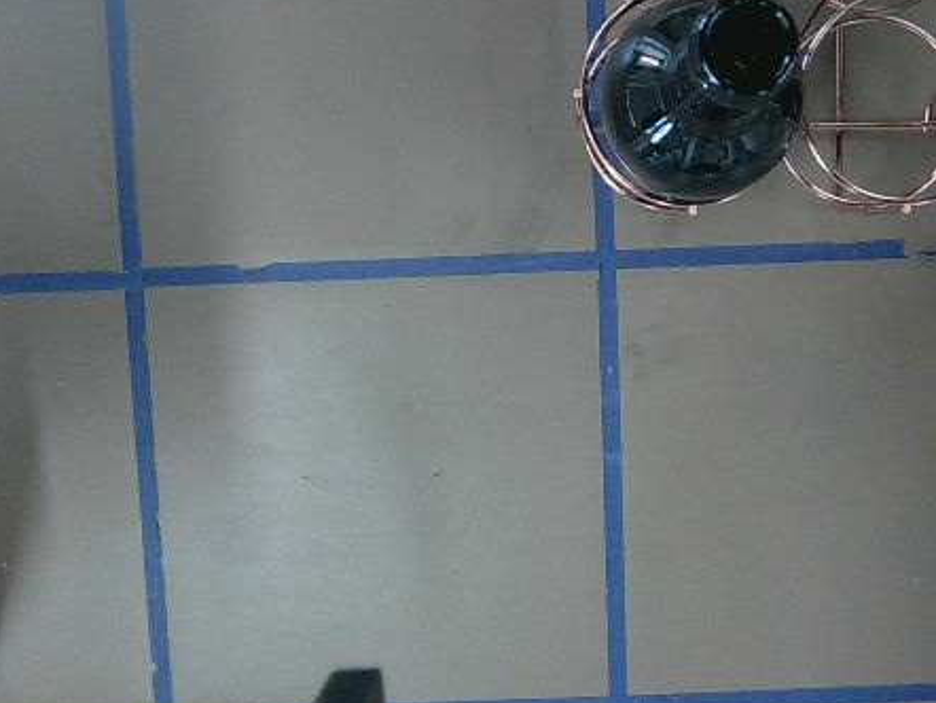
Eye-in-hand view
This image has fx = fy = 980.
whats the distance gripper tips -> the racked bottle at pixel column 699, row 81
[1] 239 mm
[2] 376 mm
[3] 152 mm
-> 3
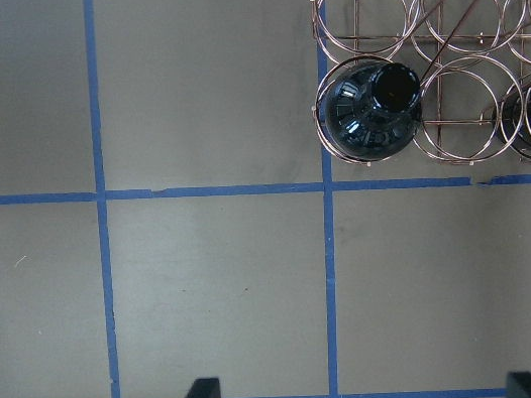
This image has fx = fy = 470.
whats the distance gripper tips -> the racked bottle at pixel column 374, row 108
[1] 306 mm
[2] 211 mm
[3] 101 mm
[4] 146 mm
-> 4
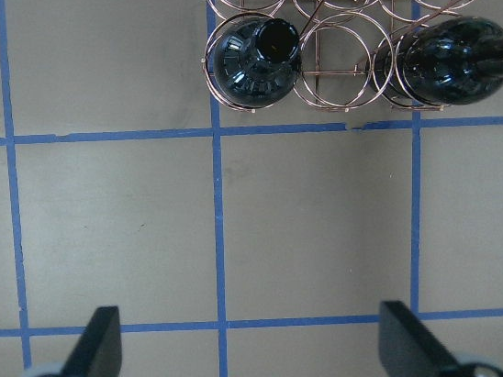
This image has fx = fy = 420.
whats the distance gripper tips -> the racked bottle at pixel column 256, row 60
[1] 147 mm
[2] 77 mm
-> 1
